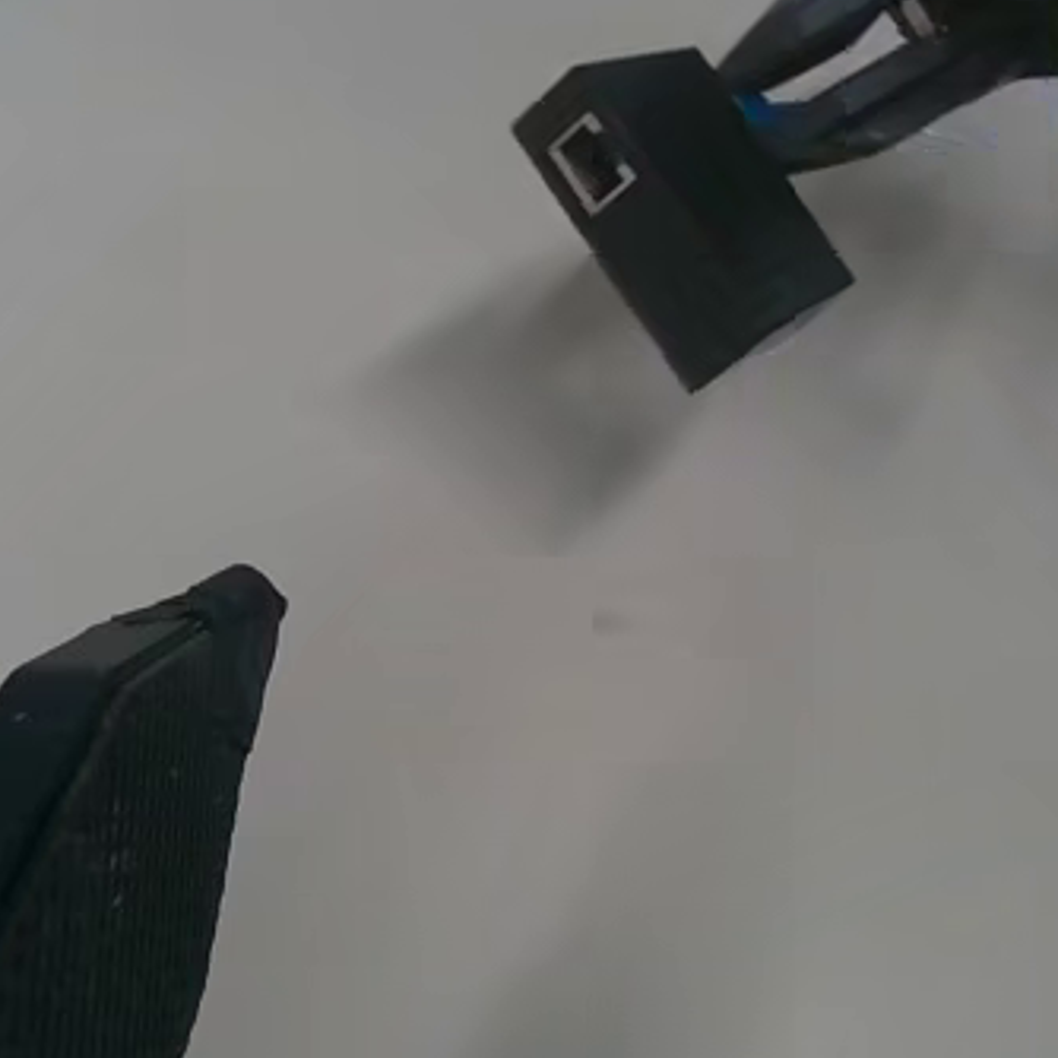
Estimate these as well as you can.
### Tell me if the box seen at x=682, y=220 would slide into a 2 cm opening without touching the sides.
no

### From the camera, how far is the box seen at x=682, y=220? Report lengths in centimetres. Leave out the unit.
21.9

